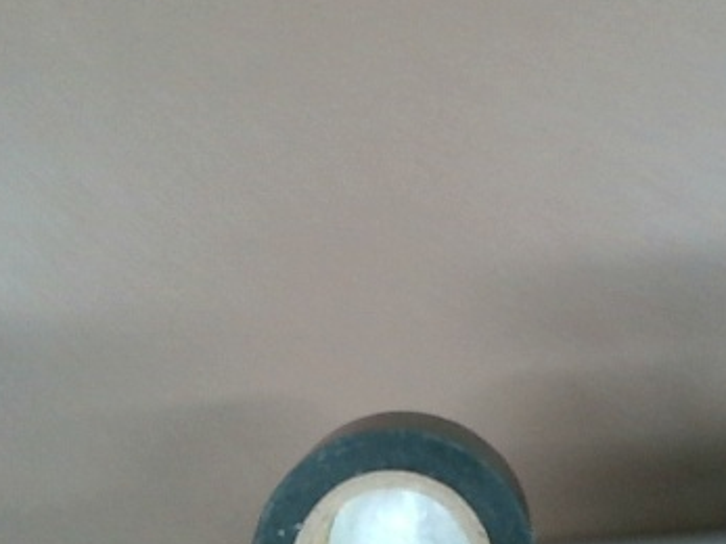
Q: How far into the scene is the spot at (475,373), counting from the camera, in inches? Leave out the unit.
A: 10.2
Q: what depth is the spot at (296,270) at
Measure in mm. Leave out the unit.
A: 261
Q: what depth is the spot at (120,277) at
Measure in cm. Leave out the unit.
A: 26.3
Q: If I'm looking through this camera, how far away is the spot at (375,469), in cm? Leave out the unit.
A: 13.8
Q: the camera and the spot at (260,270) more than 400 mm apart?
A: nope
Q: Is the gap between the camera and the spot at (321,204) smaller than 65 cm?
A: yep
